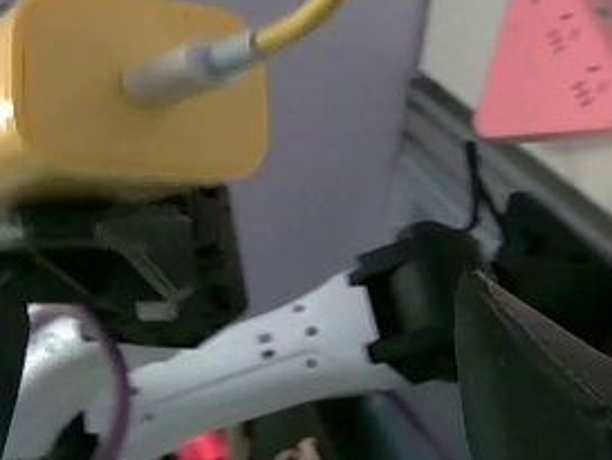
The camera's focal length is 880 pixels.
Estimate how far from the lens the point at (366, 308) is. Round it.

51 cm

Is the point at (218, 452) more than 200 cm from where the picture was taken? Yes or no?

no

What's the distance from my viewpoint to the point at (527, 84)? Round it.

56 cm

